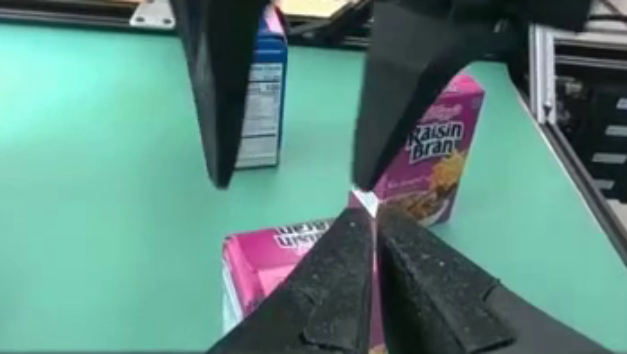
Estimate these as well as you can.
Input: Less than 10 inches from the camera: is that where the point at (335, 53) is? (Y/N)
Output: N
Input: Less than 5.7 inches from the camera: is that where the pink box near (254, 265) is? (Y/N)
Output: N
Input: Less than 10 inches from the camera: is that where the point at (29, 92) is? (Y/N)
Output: N
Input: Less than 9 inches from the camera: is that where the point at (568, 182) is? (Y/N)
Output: N
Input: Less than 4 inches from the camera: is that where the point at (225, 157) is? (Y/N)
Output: N
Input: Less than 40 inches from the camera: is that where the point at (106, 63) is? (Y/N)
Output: Y
